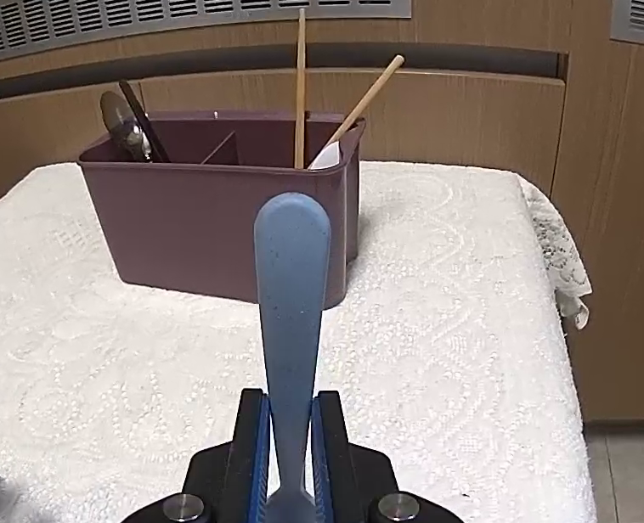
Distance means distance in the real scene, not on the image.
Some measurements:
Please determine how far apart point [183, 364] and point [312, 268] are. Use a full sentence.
Point [183, 364] and point [312, 268] sit about 249 millimeters from each other.

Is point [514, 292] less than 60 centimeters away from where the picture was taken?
Yes

